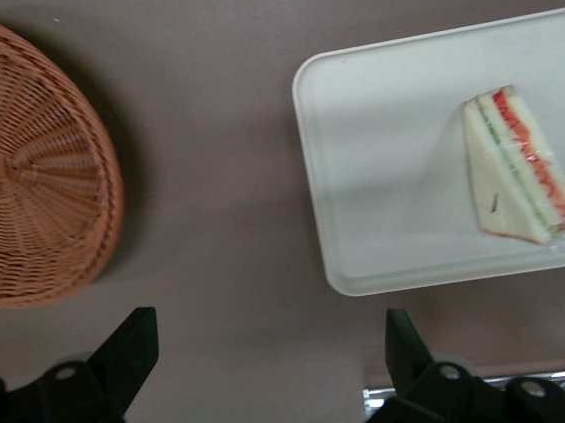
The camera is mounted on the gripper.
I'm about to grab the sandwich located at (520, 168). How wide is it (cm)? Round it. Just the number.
8
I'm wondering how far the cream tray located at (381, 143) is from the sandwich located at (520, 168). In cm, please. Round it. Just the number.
13
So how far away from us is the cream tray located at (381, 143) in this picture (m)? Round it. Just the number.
0.39
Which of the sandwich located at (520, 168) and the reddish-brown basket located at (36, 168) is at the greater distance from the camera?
reddish-brown basket
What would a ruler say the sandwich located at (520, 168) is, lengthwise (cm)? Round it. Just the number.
15
